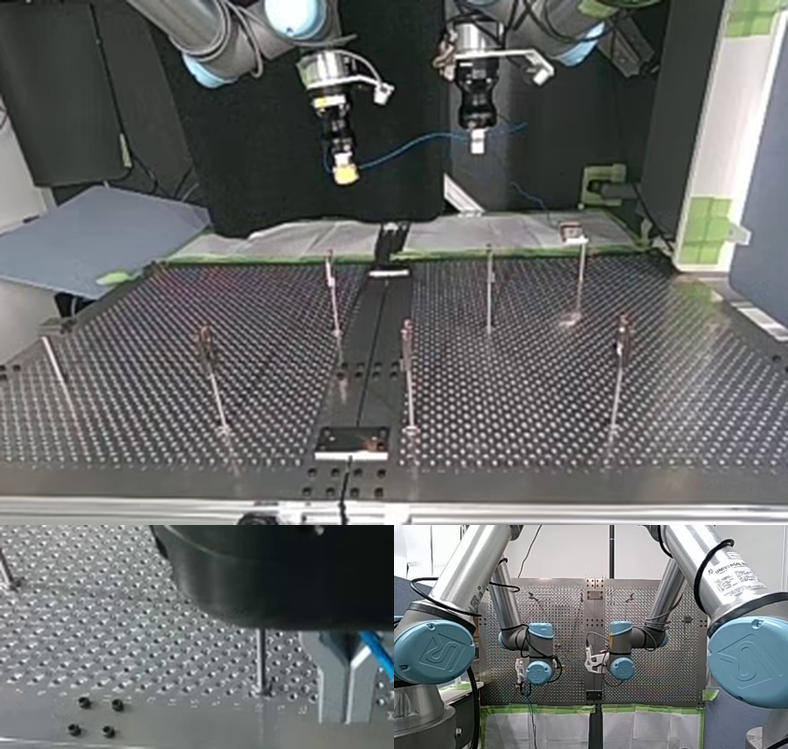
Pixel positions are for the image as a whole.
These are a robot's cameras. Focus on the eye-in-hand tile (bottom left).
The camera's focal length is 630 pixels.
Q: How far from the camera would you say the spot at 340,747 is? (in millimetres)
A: Somewhere near 530 mm.
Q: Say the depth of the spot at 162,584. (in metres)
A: Approximately 0.70 m.
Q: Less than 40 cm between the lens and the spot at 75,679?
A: Nope.
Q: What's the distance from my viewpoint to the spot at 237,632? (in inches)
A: It's about 25 in away.
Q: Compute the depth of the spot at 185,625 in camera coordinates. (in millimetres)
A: Depth: 656 mm.
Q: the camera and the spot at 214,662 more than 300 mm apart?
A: Yep.
